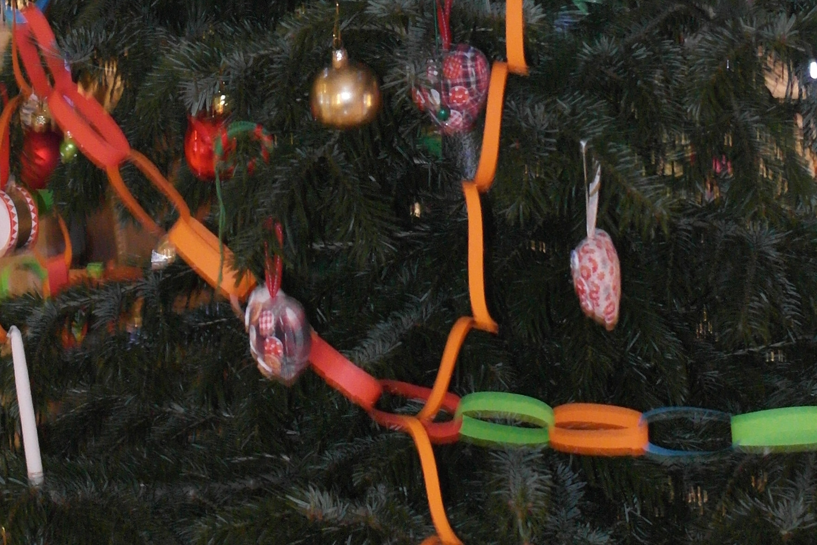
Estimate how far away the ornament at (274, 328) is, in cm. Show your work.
Edge pixels: (269, 260), (307, 366)
Physical size ≈ 9.3 cm
Size in pixels = √((307 − 269)² + (366 − 260)²) = 113 px
Focal length ≈ 3720 px
Depth = focal length × physical size / size in pixels = 3720 × 9.3 / 113 = 306.2 cm
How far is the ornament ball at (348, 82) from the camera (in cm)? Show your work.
Edge pixels: (338, 44), (338, 128)
Physical size ≈ 7.3 cm
Size in pixels = 128 − 44 = 84 px
Depth = focal length × physical size / size in pixels = 3720 × 7.3 / 84 = 323.3 cm
